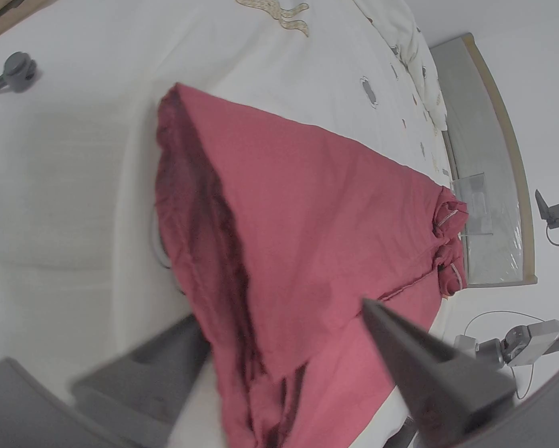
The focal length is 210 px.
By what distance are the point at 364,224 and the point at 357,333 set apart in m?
0.08

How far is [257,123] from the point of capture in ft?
0.23

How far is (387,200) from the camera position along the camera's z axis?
16.7 cm

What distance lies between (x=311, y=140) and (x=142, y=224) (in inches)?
3.12

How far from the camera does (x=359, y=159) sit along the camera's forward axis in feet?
0.42

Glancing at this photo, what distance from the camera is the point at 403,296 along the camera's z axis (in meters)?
0.20

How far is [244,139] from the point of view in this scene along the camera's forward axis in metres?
0.07

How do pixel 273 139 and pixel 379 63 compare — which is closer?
pixel 273 139

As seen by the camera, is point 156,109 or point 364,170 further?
point 364,170

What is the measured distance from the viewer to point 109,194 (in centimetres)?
5.9

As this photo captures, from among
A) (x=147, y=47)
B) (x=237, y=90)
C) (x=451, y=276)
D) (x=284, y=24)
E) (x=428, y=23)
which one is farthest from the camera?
(x=428, y=23)

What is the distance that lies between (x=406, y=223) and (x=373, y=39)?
1.323ft

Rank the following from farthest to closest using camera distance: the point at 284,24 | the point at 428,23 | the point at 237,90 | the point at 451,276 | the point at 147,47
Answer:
the point at 428,23, the point at 451,276, the point at 284,24, the point at 237,90, the point at 147,47

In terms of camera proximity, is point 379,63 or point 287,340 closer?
point 287,340

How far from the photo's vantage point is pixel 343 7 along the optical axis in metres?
0.21

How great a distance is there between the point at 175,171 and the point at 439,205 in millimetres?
450

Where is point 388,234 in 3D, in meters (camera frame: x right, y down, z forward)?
(0.095, 0.011, 0.170)

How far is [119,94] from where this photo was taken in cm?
5.9

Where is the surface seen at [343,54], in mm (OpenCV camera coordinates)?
(73, -195, 186)

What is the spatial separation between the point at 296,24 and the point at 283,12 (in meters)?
0.02

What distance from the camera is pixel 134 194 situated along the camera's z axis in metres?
0.06

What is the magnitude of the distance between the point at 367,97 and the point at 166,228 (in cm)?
25.8

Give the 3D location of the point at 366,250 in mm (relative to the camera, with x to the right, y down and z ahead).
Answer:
(63, 20, 145)
